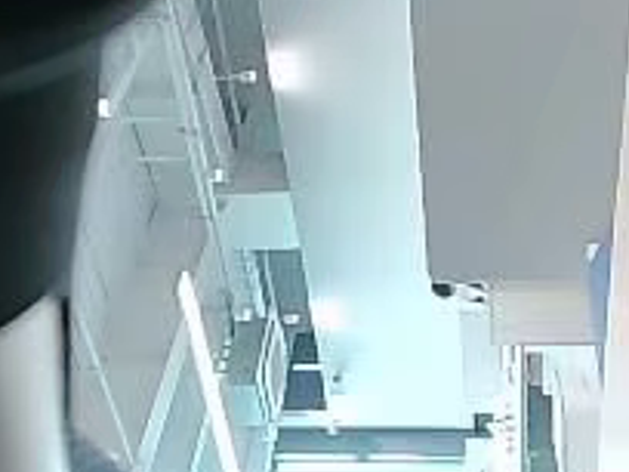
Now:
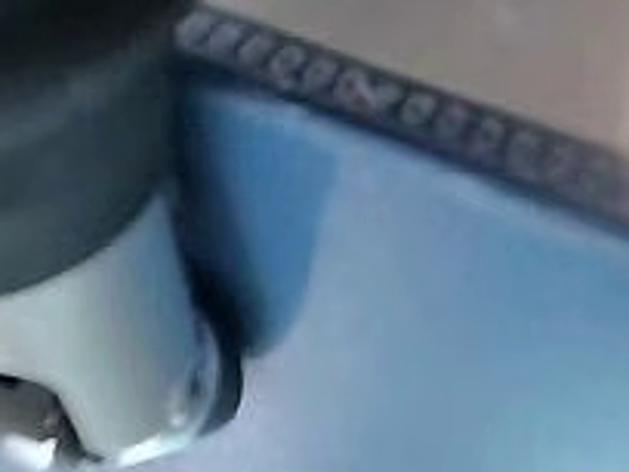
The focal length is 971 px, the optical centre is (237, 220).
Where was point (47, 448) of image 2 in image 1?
on the gripper
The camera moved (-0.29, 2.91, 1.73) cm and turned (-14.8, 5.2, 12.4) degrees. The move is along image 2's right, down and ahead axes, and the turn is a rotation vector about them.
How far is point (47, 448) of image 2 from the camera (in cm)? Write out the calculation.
Match in image 1: it moves with the camera, so can't triangulate
Estimated depth ≈ 10.0 cm
